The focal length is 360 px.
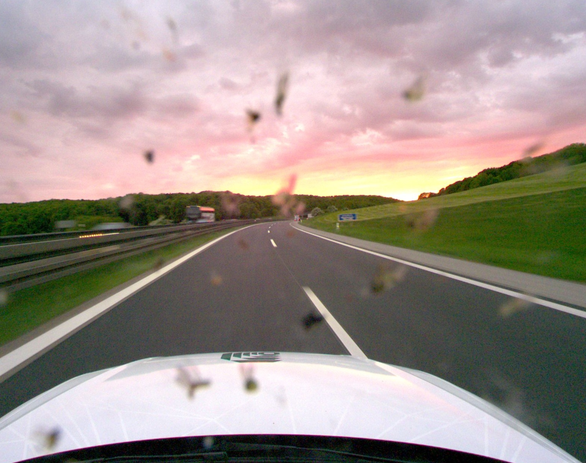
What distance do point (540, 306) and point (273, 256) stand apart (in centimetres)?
885

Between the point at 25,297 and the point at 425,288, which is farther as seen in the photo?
the point at 425,288

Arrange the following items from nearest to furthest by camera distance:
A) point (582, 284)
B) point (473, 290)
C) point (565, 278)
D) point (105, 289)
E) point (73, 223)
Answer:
point (105, 289) → point (473, 290) → point (582, 284) → point (565, 278) → point (73, 223)

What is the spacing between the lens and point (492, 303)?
6.66m

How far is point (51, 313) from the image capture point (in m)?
5.25

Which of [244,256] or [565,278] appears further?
[244,256]

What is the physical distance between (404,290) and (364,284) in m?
0.88

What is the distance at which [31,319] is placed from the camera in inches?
193

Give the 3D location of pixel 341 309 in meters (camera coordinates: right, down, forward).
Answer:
(0.74, 1.25, 6.13)

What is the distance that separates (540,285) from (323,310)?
5260mm

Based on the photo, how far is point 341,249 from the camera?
55.5 feet

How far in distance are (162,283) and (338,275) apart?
14.4 feet

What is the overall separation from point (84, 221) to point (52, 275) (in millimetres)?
43308

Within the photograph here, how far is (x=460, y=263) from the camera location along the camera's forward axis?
12178mm

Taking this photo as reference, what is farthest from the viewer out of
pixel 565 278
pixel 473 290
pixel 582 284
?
pixel 565 278

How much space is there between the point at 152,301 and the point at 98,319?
1160 millimetres

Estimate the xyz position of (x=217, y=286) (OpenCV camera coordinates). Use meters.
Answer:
(-1.73, 1.21, 7.94)

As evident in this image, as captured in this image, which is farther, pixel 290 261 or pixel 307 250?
pixel 307 250

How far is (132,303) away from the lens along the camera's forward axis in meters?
6.17

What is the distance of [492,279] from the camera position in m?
9.19

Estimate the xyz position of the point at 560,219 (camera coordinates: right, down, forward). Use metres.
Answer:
(19.36, -0.92, 29.62)

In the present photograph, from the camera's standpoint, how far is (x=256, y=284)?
8214 mm

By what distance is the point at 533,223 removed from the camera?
96.6 feet
